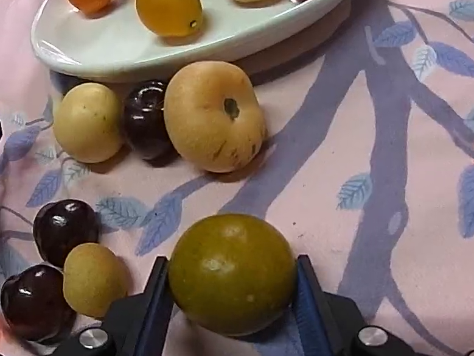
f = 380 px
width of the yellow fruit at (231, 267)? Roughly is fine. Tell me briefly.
4 centimeters, roughly.
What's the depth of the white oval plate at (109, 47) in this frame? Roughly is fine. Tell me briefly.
Somewhere near 23 centimeters.
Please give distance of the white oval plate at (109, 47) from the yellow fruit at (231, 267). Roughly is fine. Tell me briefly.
Looks like 19 centimeters.
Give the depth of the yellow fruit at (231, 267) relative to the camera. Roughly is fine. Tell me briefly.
Maybe 10 centimeters.
